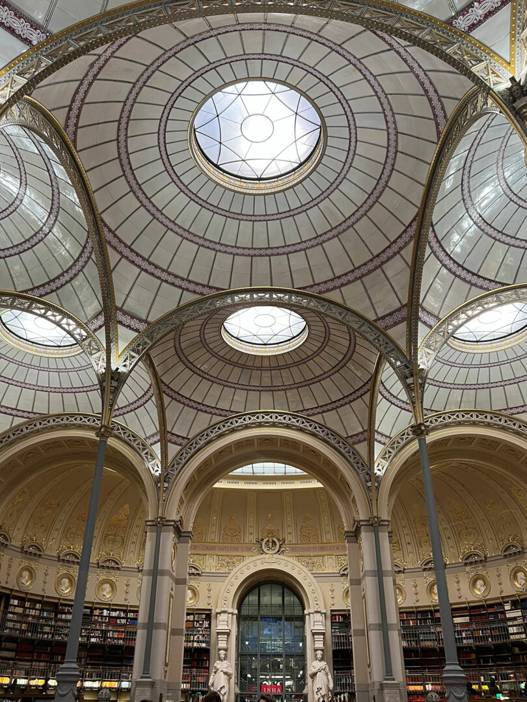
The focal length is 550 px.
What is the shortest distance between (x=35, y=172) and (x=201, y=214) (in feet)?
16.6

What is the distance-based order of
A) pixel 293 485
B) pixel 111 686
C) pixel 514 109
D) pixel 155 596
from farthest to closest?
pixel 293 485 → pixel 111 686 → pixel 155 596 → pixel 514 109

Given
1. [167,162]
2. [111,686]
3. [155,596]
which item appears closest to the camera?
[167,162]

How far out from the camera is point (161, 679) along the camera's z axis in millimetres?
19156

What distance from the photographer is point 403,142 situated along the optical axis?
48.7ft

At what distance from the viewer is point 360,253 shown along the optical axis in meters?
17.6

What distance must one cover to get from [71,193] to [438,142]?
10.4 metres

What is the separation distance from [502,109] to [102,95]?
9.61 m

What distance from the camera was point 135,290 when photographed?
1783 cm

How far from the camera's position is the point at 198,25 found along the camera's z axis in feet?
42.6

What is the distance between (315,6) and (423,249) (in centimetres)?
750

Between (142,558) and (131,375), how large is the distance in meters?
10.8

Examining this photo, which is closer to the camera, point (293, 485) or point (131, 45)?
point (131, 45)

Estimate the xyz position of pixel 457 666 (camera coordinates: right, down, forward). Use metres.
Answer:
(4.00, 6.51, 11.31)

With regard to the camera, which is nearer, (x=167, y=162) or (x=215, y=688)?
(x=167, y=162)

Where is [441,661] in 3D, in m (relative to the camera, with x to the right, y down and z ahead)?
(8.02, 14.01, 24.73)

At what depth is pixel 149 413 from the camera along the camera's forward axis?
23188mm

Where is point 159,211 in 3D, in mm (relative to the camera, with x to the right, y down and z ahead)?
(-3233, -4348, 17094)

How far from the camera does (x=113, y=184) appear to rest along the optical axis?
51.8ft

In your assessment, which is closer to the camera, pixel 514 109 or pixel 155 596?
pixel 514 109

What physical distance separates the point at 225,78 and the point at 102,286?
6813 millimetres

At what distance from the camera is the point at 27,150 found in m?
15.8

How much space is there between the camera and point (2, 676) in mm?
21641
